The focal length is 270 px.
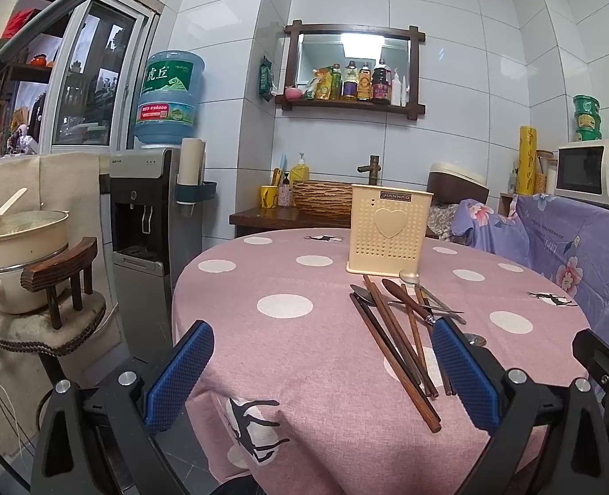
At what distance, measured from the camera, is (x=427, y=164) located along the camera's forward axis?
4.076 ft

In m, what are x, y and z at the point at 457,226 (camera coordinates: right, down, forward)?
(0.531, -0.073, 0.834)

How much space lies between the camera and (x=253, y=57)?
94.2 centimetres

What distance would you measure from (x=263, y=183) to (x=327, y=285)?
40.16 inches

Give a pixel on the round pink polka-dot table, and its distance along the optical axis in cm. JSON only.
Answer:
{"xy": [300, 344], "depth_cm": 26.1}

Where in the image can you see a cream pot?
(17, 246)

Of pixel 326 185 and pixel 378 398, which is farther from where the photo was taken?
pixel 326 185

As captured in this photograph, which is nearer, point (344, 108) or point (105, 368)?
point (105, 368)

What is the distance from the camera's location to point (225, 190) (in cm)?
107.3

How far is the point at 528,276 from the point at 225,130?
45.26 inches

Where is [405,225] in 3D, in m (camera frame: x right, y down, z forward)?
(0.170, -0.036, 0.435)

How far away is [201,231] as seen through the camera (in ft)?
3.698

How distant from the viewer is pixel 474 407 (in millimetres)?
64

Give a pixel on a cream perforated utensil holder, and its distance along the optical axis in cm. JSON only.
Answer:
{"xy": [390, 228], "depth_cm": 44.0}

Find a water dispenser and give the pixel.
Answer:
[154,220]

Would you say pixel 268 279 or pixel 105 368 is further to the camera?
pixel 105 368

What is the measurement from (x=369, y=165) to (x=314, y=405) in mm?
1290

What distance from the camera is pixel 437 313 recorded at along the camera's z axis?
325 mm

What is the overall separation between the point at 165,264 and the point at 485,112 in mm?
1697

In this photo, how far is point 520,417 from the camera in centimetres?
4.3

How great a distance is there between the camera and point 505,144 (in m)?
1.106
